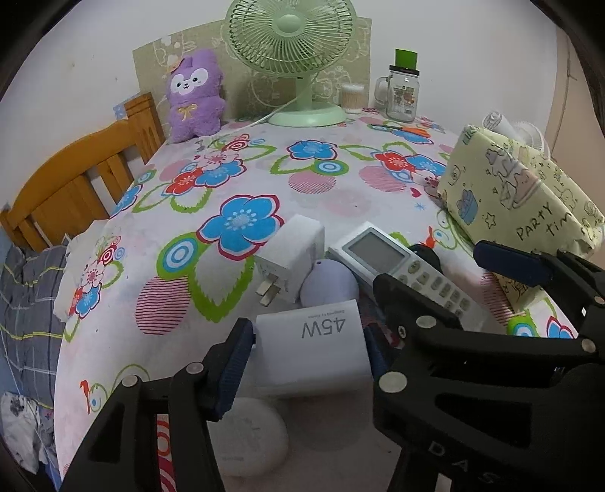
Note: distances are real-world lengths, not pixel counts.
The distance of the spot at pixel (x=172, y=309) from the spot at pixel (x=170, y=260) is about 5.4 centimetres.
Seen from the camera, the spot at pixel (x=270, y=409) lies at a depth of 11.0 centimetres.
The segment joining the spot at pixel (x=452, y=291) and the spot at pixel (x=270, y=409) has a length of 13.5 centimetres.
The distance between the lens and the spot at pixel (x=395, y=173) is 26.7 centimetres.
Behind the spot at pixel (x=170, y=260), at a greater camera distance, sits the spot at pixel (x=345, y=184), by 6.2 centimetres.
